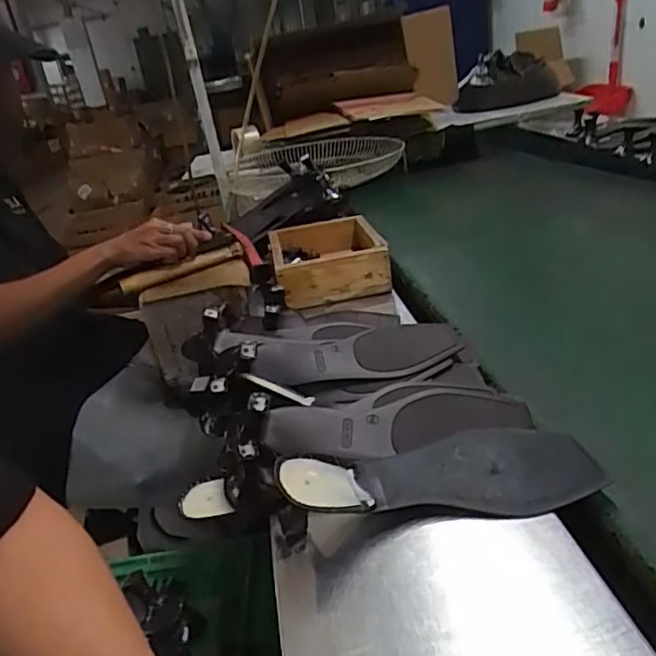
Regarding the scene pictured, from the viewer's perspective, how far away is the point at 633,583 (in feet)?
1.22

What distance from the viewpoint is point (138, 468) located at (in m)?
0.82

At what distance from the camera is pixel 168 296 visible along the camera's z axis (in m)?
0.86

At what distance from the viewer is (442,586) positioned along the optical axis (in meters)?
0.36

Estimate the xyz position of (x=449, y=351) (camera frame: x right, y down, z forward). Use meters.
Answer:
(0.120, 0.023, 0.587)

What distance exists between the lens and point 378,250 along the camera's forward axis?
78.1 cm

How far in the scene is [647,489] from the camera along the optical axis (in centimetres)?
44.0

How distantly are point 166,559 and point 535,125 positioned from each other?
5.043ft

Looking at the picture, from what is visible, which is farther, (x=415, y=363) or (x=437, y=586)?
(x=415, y=363)

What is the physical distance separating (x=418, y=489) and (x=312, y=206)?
2.478 feet

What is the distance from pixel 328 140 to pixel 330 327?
3.661ft

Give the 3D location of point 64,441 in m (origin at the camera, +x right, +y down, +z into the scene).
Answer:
(-0.362, 0.155, 0.811)

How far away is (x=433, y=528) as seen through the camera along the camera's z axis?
16.11 inches

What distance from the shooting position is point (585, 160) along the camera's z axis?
53.62 inches

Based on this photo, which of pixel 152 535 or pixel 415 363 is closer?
pixel 415 363

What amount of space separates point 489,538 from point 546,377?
23.5cm

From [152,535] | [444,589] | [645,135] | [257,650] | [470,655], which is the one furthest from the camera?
[645,135]

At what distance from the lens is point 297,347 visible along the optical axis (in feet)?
1.91

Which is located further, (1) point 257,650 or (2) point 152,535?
(2) point 152,535

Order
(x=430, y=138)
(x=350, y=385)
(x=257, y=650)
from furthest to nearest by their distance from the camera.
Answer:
(x=430, y=138), (x=257, y=650), (x=350, y=385)

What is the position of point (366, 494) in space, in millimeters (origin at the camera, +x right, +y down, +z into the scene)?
(27, 117, 417)

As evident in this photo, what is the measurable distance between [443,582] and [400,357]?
0.24 metres

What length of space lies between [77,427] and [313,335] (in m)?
0.40
